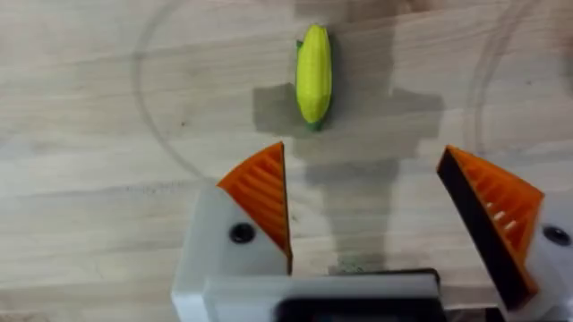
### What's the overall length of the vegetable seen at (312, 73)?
100 millimeters

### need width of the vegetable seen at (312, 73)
34 millimeters

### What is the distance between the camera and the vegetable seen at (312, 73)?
295 millimeters

